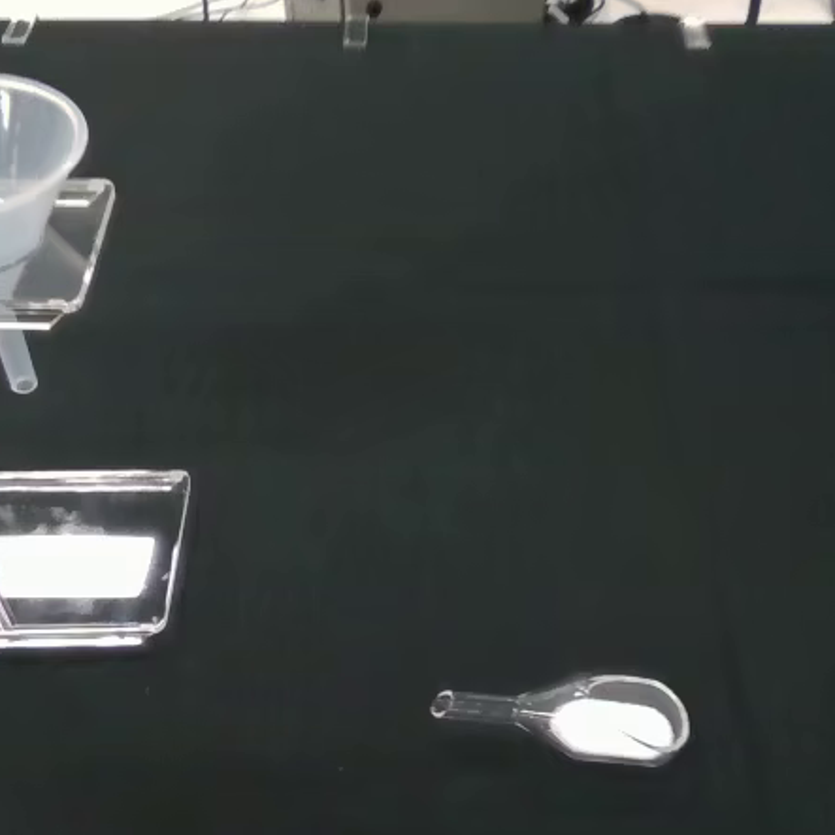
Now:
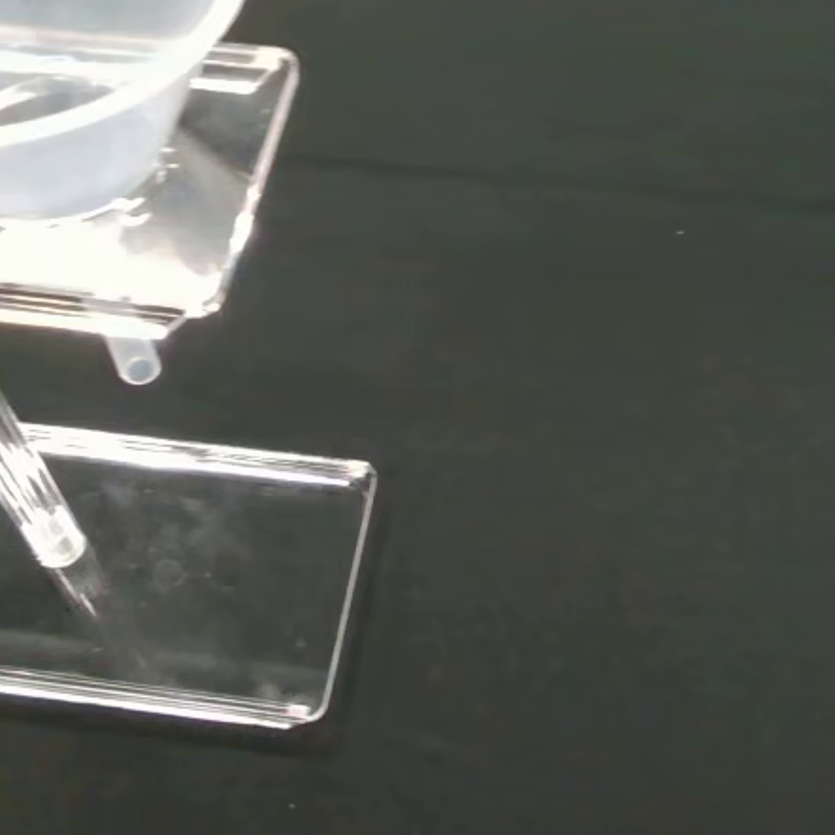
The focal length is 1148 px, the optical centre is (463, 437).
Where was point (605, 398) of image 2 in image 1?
[351, 416]
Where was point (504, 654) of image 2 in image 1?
[287, 579]
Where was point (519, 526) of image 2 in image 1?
[294, 501]
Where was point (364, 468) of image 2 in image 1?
[182, 474]
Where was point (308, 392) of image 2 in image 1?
[136, 432]
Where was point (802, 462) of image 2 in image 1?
[484, 443]
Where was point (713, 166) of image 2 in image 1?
[419, 264]
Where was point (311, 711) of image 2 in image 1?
[156, 624]
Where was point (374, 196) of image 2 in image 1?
[176, 301]
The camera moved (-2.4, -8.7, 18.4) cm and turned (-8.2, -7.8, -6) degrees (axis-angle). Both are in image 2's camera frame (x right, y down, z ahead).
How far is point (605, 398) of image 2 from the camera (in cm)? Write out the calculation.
In image 1: (351, 416)
Lens distortion: small
Without the rotation = (351, 416) rotated by (8.2, 7.8, 6) degrees = (519, 247)
Disparity in y = 247 - 398 = -151 px
Pixels from centre = 247 - 437 = -190 px
Depth = (focal length × move down - pixels from centre × move ahead) / disparity = (1148 × (-8.7) - (-190) × 18.4) / (-151) = (-9987.6 - (-3496)) / (-151) = -6491.6 / (-151) = 43.0 cm
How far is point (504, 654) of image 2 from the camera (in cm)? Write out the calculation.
In image 1: (287, 579)
Lens distortion: small
Without the rotation = (287, 579) rotated by (8.2, 7.8, 6) degrees = (440, 403)
Disparity in y = 403 - 654 = -251 px
Pixels from centre = 403 - 437 = -34 px
Depth = (focal length × move down - pixels from centre × move ahead) / disparity = (1148 × (-8.7) - (-34) × 18.4) / (-251) = (-9987.6 - (-625.6)) / (-251) = -9362 / (-251) = 37.3 cm
